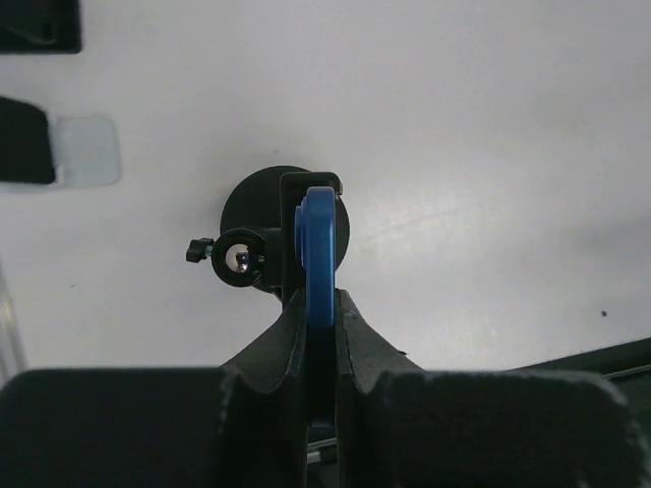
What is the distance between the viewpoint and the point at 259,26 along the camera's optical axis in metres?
0.388

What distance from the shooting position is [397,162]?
39.9 cm

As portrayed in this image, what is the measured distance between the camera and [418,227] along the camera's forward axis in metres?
0.403

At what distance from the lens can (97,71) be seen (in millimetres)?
386

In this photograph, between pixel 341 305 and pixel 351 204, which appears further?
pixel 351 204

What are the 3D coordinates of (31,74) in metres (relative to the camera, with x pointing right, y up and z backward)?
(-0.289, 0.171, -0.385)

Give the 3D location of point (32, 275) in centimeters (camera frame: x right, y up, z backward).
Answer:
(-29.7, -2.5, -39.5)

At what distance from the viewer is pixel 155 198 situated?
0.395 meters

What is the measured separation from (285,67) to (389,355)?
0.371 meters

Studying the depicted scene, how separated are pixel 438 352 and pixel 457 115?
0.241 meters

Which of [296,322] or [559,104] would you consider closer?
[296,322]

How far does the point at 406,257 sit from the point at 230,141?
21.0 cm

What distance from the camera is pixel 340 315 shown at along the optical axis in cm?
11.3

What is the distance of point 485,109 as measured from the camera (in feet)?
1.308

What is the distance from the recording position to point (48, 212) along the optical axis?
1.287ft

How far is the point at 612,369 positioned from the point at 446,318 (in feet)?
0.624

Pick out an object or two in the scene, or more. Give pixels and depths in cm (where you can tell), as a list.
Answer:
- phone stand [268, 207]: 35.0 cm
- small clamp knob [199, 250]

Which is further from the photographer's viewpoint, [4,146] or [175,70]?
[175,70]
